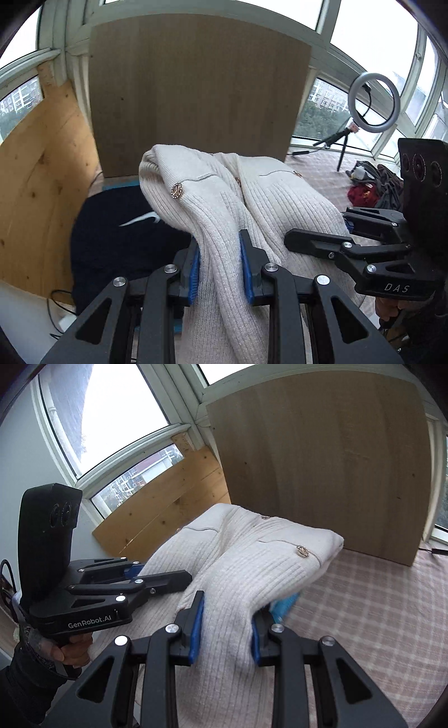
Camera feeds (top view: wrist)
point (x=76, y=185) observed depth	29.1 cm
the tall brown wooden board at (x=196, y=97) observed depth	34.2 cm
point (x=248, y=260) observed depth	8.6 cm
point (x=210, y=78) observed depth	32.2 cm
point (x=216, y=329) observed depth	7.7 cm
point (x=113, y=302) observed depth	4.9 cm
